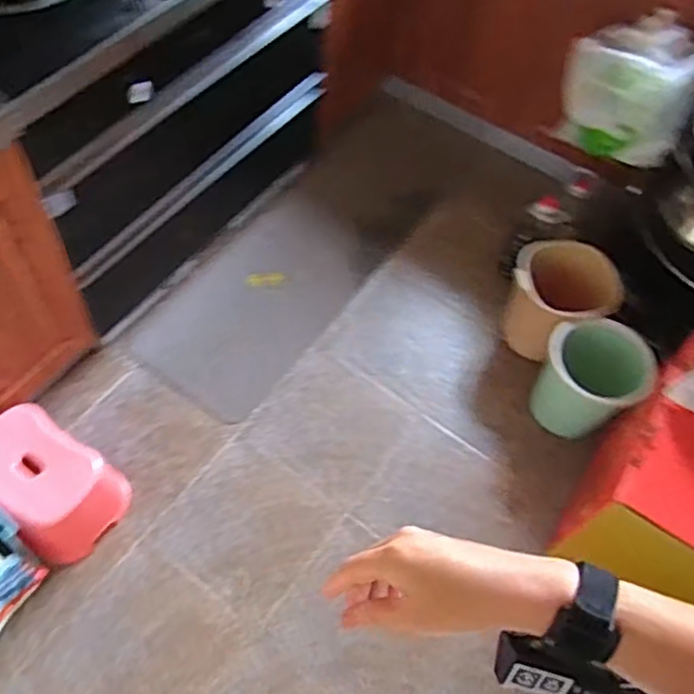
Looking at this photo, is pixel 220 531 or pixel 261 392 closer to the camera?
pixel 220 531

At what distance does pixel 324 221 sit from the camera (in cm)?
193.5

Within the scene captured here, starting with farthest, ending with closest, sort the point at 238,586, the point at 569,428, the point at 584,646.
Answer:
the point at 569,428 → the point at 238,586 → the point at 584,646

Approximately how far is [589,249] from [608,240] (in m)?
0.229

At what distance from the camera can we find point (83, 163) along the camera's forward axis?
1241 mm

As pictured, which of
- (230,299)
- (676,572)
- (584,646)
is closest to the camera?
(584,646)

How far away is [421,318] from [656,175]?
643mm

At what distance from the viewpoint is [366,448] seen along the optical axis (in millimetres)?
1640

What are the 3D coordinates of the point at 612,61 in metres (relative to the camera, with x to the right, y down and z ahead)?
(0.570, -0.616, 1.501)

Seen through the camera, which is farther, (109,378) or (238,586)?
(109,378)

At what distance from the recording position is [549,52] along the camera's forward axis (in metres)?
1.859

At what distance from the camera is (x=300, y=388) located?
1.688 m

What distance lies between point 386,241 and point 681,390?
98.7 centimetres

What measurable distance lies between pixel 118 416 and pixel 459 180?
4.109 ft

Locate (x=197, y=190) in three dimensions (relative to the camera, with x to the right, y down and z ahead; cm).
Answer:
(-37.8, -39.2, 166.0)

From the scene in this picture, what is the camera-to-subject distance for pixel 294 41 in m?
1.676

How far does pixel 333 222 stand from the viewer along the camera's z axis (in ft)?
6.420

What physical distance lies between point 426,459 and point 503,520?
0.223 m

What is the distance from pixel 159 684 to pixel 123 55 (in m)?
1.204

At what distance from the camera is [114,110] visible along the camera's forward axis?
1.239 m

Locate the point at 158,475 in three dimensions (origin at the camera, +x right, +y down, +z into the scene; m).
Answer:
(-0.446, 0.302, 1.537)

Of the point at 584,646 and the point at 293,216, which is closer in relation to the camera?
the point at 584,646

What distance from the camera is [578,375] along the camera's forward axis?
1.546 meters
